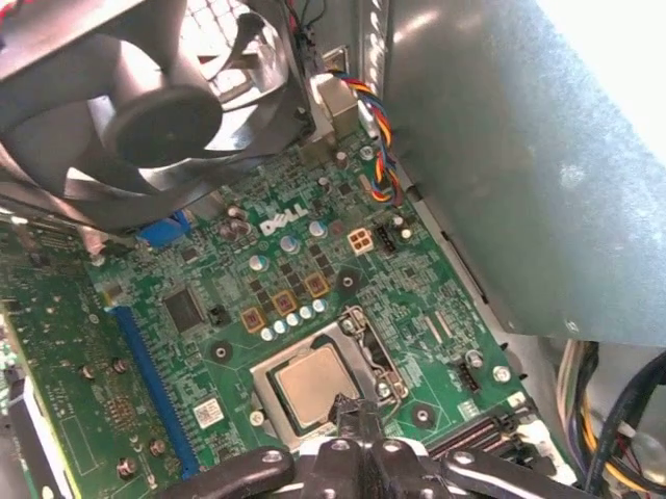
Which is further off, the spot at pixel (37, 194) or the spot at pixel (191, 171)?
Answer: Measured from the camera, the farther of the spot at pixel (37, 194) and the spot at pixel (191, 171) is the spot at pixel (191, 171).
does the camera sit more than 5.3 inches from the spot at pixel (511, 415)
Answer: Yes
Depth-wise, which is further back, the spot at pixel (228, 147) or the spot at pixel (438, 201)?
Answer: As for the spot at pixel (228, 147) and the spot at pixel (438, 201), the farther away is the spot at pixel (438, 201).
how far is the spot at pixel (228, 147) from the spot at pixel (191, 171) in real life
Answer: The distance from the spot at pixel (191, 171) to the spot at pixel (228, 147) is 0.8 inches.
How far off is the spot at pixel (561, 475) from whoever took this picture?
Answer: The distance between the lens and the spot at pixel (561, 475) is 7.0 inches.
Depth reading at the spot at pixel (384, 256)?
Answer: From the lens, the spot at pixel (384, 256) is about 8.6 inches away.
